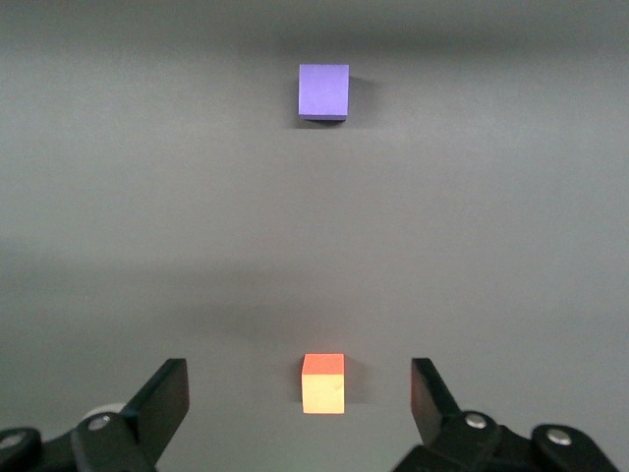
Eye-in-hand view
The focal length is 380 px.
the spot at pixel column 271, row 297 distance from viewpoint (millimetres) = 583
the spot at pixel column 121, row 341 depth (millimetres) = 612
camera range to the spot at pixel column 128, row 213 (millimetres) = 570
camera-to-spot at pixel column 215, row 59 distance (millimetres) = 522
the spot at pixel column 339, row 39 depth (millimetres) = 508
